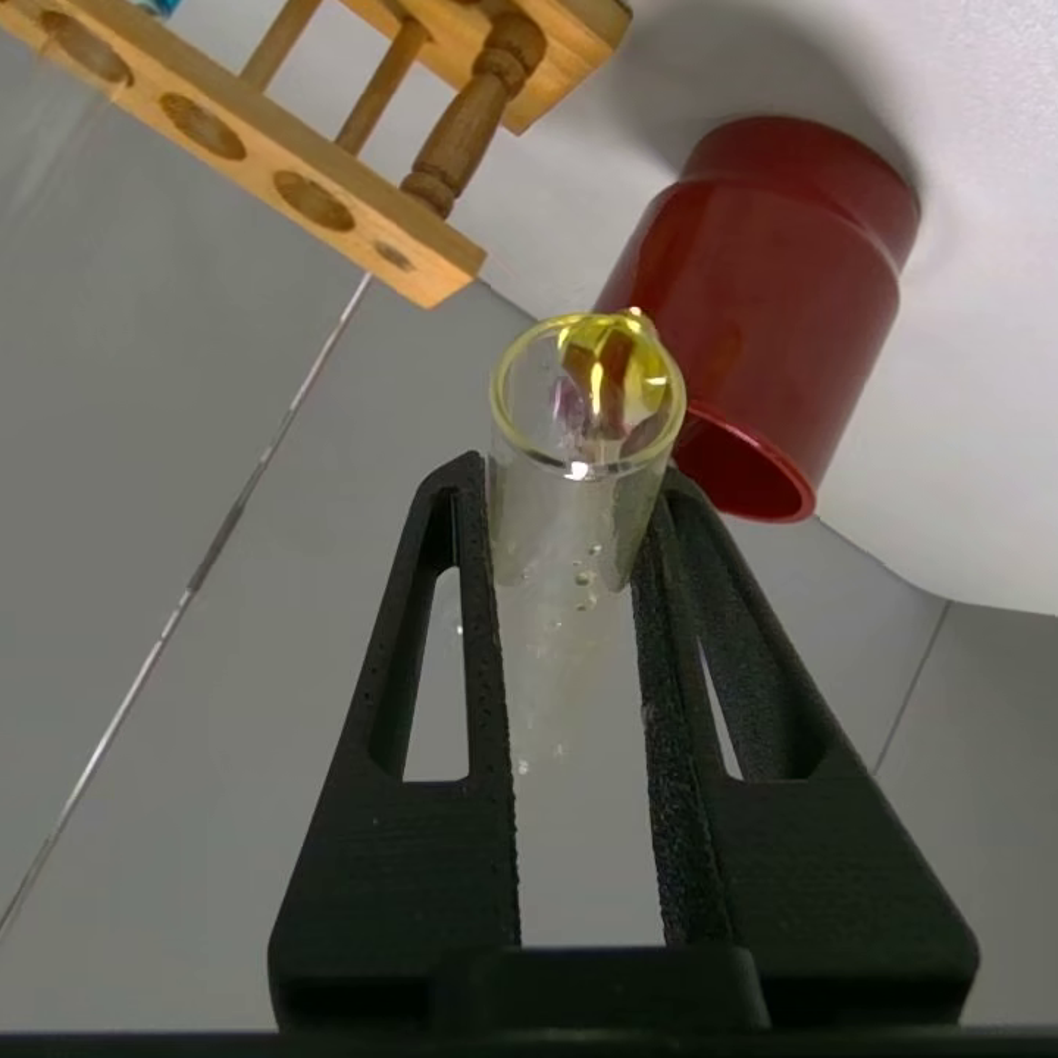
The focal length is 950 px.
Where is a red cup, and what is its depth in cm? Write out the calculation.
Pixel: (767, 247)
Edge pixels: (622, 255), (873, 359)
Size in the image = sqrt((873 - 622)^2 + (359 - 255)^2) = 272 px
Actual size: about 7.3 cm
Depth = focal length * actual size / size in the image = 950 * 7.3 / 272 = 25.5 cm
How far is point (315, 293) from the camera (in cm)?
44.0
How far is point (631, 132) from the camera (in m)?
0.30
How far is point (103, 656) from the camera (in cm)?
41.8
